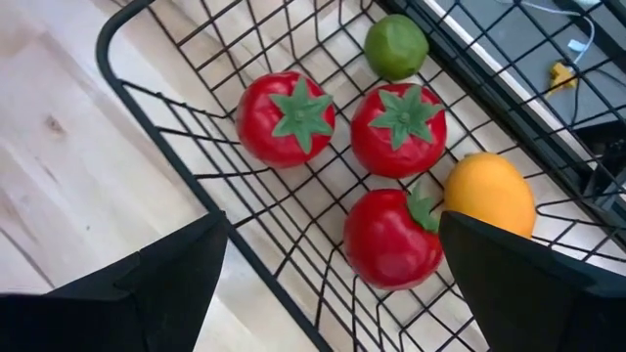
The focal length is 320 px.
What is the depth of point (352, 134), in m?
0.233
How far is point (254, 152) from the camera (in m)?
0.214
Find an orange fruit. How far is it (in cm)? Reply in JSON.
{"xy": [489, 194], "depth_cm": 21.5}
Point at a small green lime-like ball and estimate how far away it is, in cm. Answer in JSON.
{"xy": [397, 44], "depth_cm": 23.7}
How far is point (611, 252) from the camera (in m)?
0.267
